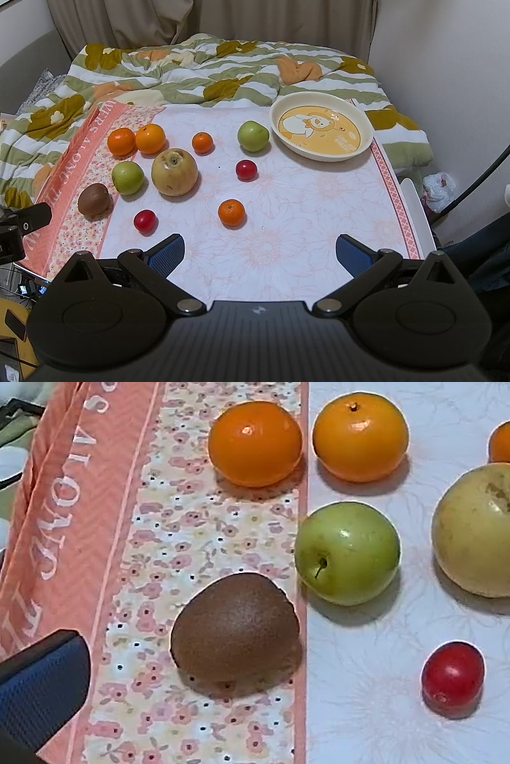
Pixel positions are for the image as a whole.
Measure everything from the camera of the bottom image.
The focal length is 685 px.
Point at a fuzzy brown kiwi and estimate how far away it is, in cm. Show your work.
Location: (236, 633)
Edges: (170, 639), (297, 614)
Span in pixels = sqrt((297 - 170)^2 + (639 - 614)^2) = 129 px
Real span: about 6.3 cm
Distance from the camera = focal length * real span / span in pixels = 685 * 6.3 / 129 = 33.5 cm
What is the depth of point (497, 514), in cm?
33.3
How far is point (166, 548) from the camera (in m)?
0.399
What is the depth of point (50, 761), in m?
0.299
